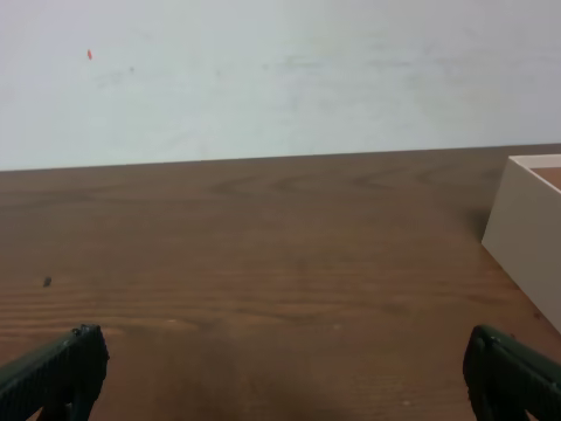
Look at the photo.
In this image, the depth of the spot at pixel (4, 312) is roughly 33.3 centimeters.
Taking depth into account, the spot at pixel (400, 180) and the spot at pixel (54, 275) are 43.8 centimeters apart.
In the real scene, the spot at pixel (4, 312) and the spot at pixel (414, 254) are separated by 39.3 centimeters, point to point.
The picture puts the spot at pixel (414, 254) at a depth of 39.5 centimeters.
Between the spot at pixel (70, 233) and the spot at pixel (345, 135), the distance is 40.9 centimeters.
The range offset of the spot at pixel (70, 233) beyond the spot at pixel (54, 275) is 6.2 centimeters.
